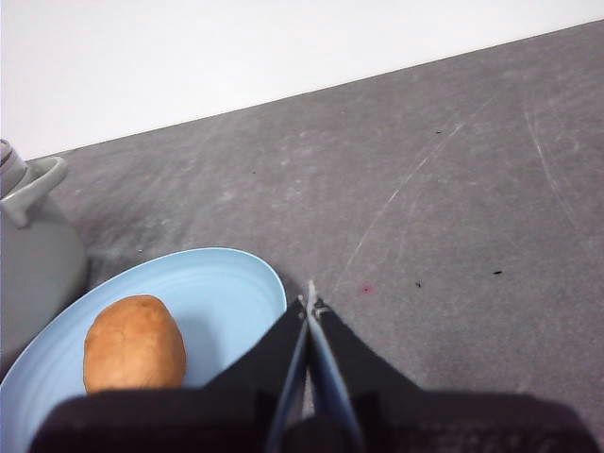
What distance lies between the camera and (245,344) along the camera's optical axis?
292mm

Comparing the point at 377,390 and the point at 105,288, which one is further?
the point at 105,288

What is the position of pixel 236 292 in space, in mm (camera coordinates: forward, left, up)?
(336, 58, -53)

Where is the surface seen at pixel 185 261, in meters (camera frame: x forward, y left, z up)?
(0.363, 0.106, -0.031)

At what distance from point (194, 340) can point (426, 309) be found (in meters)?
0.16

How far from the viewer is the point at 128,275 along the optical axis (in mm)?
361

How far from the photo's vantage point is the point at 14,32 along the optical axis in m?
0.72

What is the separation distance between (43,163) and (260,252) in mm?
194

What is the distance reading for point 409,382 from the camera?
0.271 ft

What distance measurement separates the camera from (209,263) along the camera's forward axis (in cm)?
35.8

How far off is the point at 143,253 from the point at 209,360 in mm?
189

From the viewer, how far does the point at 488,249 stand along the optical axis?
309mm

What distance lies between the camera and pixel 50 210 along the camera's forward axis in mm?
345

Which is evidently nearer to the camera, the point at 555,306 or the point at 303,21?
the point at 555,306

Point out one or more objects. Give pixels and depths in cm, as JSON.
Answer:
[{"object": "potato", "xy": [131, 342], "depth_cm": 24.0}]

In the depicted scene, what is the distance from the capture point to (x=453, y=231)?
337 mm

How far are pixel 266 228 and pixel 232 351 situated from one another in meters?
0.15

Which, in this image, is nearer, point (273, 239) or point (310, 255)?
point (310, 255)
